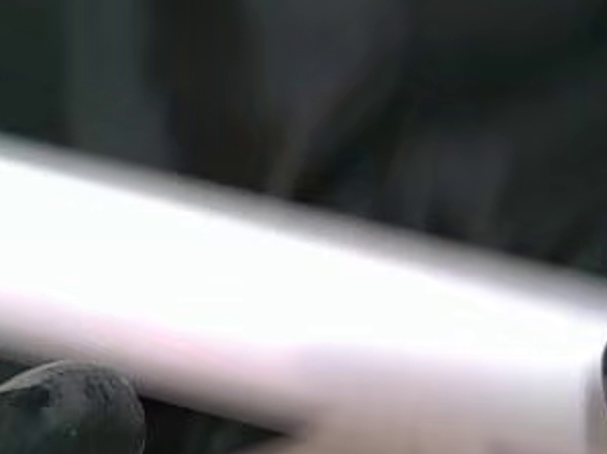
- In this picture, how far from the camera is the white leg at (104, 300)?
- 12.4 cm from the camera.
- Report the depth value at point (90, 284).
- It's 12.4 cm away.
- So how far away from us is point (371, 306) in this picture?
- Approximately 11.9 cm.
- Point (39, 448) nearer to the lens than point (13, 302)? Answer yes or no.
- Yes
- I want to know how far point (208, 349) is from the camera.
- I'd estimate 12.2 cm.
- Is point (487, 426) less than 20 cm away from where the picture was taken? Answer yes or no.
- Yes
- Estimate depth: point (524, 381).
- Somewhere near 11.1 cm.
